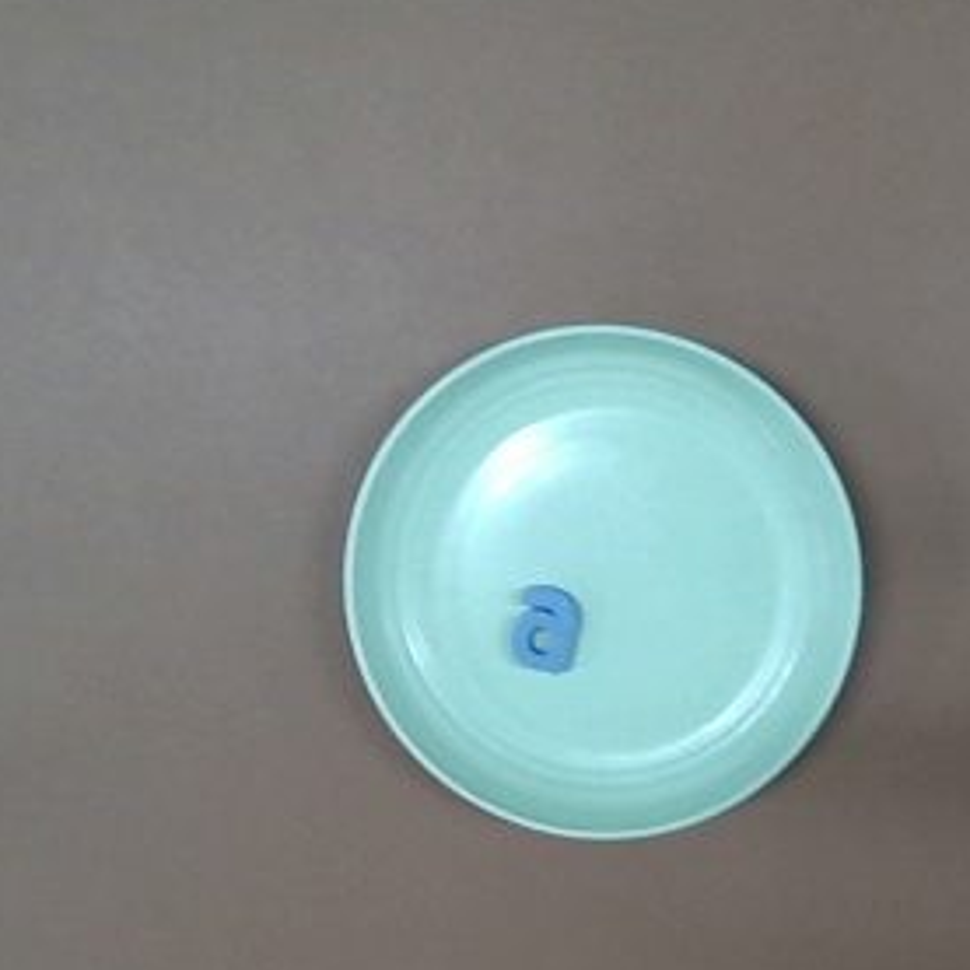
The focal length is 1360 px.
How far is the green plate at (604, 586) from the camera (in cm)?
53.5
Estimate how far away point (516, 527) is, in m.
0.54
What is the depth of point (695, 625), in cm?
54.8
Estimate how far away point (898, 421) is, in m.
0.54
